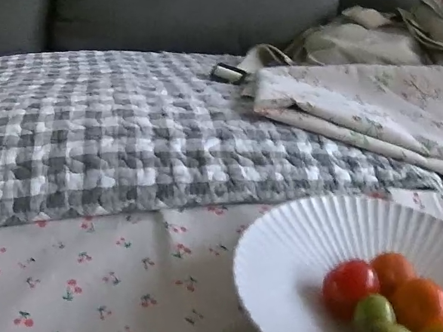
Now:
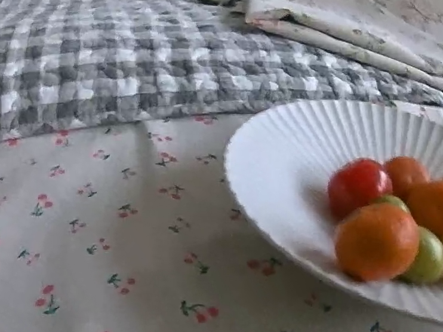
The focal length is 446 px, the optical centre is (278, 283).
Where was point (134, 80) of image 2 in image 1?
[151, 171]
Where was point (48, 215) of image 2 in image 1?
[77, 300]
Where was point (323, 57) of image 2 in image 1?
[325, 144]
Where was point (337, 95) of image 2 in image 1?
[336, 185]
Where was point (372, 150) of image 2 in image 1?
[365, 243]
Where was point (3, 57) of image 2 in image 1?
[31, 140]
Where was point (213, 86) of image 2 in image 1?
[223, 178]
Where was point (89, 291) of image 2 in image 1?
out of view
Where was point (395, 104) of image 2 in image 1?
[390, 194]
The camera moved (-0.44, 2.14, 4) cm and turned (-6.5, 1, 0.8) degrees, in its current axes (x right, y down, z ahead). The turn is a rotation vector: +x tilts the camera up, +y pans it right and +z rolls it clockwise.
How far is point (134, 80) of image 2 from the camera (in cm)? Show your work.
In image 1: (151, 171)
Lens distortion: too large to triangulate
Depth ≈ 30.1 cm
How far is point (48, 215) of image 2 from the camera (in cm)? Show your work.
In image 1: (77, 300)
Lens distortion: too large to triangulate
Depth ≈ 23.0 cm
